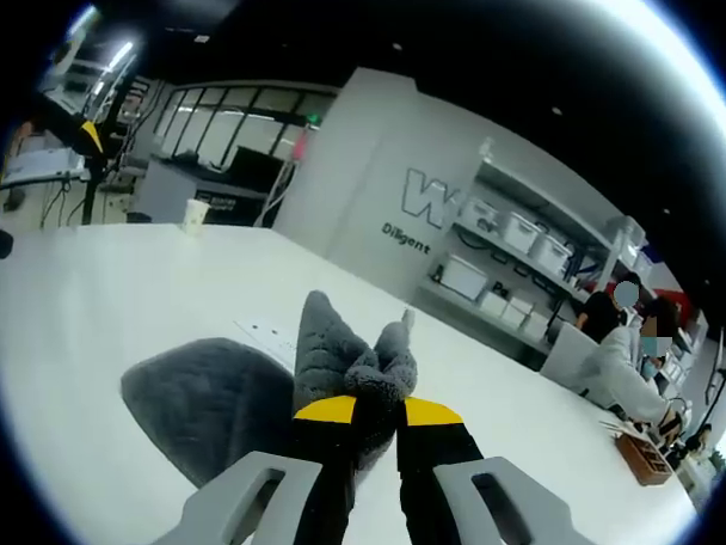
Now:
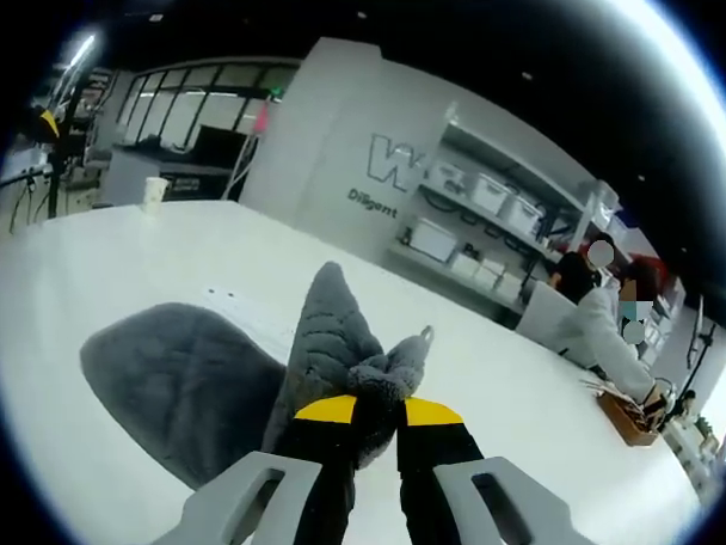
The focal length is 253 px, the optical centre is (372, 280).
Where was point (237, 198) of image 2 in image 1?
[271, 225]
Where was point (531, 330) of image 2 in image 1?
[555, 371]
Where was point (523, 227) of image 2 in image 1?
[552, 266]
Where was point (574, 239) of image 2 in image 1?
[602, 278]
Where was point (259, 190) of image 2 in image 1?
[294, 218]
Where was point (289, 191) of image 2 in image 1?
[324, 221]
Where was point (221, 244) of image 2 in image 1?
[262, 276]
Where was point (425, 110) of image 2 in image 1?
[459, 146]
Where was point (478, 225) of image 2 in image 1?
[508, 263]
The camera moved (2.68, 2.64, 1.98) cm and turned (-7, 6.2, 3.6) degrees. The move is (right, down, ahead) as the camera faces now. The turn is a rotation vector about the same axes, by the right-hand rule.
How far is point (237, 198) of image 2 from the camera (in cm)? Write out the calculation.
Match in image 1: (271, 225)
Lens distortion: too large to triangulate
Depth by eye ≈ 233.5 cm
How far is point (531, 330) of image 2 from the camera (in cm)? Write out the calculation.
Match in image 1: (555, 371)
Lens distortion: too large to triangulate
Depth by eye ≈ 123.9 cm
